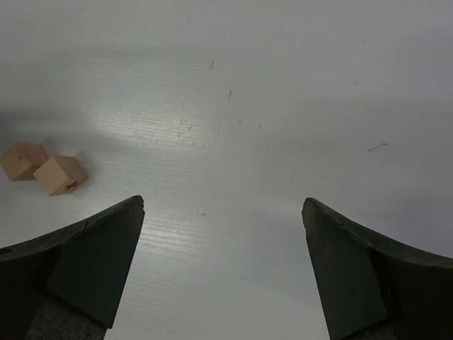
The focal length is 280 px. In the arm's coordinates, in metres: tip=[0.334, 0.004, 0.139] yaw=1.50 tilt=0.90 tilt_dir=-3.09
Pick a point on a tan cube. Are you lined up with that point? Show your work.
Tan cube: at (60, 175)
Going straight down, the gripper lands at: (247, 188)
Error right in the picture ≈ -0.181 m
Error up in the picture ≈ 0.012 m
Picture right, in the arm's axes = (cos(yaw), sin(yaw)) = (cos(1.50), sin(1.50)) = (0.071, 0.997)
Picture up, in the arm's axes = (-sin(yaw), cos(yaw)) = (-0.997, 0.071)
Move = error right × picture right + error up × picture up = -0.181 × (0.071, 0.997) + 0.012 × (-0.997, 0.071) = (-0.025, -0.180) m
Target = tip + move = (0.334, 0.004) + (-0.025, -0.180) = (0.309, -0.176) m
Length of the move = √((-0.025)² + (-0.180)²) = 0.182 m
Lined up (within 0.02 m)? 0.182 ≥ 0.02, so no
